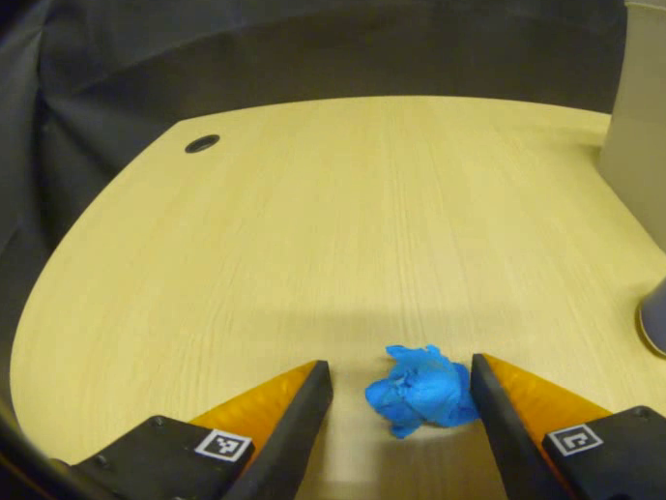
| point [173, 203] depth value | 29.7 cm. |
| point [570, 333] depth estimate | 14.0 cm. |
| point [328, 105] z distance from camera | 45.4 cm. |
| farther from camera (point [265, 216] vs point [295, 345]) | Point [265, 216]. |
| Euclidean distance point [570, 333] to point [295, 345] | 16.6 cm. |
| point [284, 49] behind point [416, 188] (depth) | 13.8 cm. |
